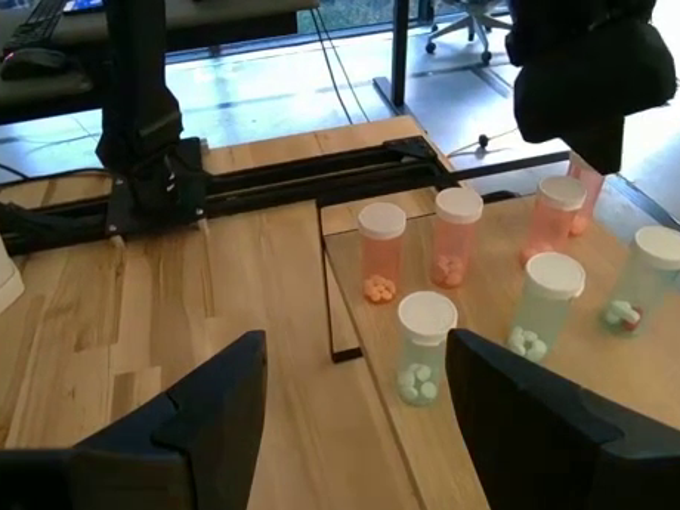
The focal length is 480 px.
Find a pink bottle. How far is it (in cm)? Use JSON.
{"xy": [459, 201], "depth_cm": 27.3}
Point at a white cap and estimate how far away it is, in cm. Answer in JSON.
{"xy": [668, 250], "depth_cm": 24.0}
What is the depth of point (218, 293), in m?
0.525
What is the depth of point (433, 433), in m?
0.235
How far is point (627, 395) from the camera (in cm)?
24.4
